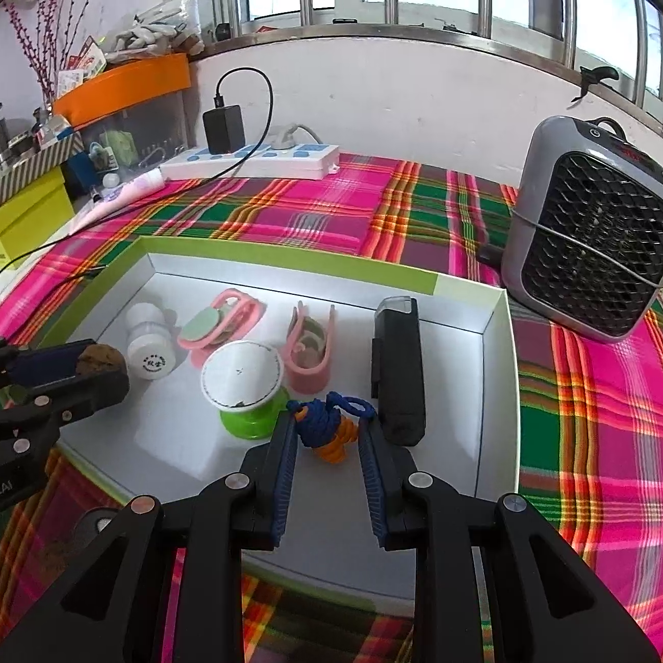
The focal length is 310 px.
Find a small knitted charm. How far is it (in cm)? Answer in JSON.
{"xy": [322, 427], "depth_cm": 11.3}
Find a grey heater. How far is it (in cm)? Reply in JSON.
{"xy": [585, 275], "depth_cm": 13.3}
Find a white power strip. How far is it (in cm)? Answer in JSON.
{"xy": [307, 159], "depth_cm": 30.6}
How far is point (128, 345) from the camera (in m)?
0.138
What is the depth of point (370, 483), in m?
0.085
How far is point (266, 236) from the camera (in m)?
0.238
